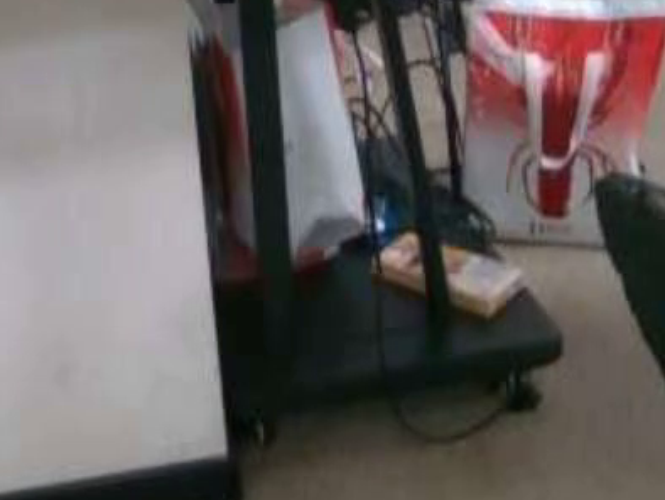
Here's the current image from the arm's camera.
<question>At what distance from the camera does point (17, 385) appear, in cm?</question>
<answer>87.4</answer>
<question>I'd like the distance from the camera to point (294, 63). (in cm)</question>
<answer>107.3</answer>
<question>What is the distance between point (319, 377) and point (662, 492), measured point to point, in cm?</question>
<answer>37.6</answer>
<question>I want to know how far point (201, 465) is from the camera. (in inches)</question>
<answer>37.2</answer>
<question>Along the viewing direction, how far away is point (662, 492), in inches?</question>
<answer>38.2</answer>
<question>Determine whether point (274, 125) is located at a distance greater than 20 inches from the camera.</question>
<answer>yep</answer>
